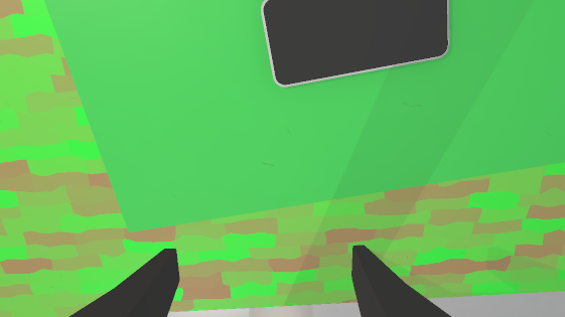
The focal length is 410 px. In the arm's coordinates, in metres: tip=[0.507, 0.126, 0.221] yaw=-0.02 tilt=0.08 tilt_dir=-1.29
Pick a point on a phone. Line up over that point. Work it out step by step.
Phone: at (350, 36)
Spot straight below the gripper: (268, 141)
Gap right in the picture ≈ 0.068 m
Gap up in the picture ≈ 0.086 m
Picture right, in the arm's axes = (cos(yaw), sin(yaw)) = (cos(-0.02), sin(-0.02)) = (1.000, -0.020)
Picture up, in the arm's axes = (-sin(yaw), cos(yaw)) = (0.020, 1.000)
Move = gap right × picture right + gap up × picture up = 0.068 × (1.000, -0.020) + 0.086 × (0.020, 1.000) = (0.070, 0.085) m
Goal = tip + move = (0.507, 0.126) + (0.070, 0.085) = (0.577, 0.211) m
Length of the move = √(0.070² + 0.085²) = 0.110 m
Already lined up (within 0.02 m)? 0.110 ≥ 0.02, so no
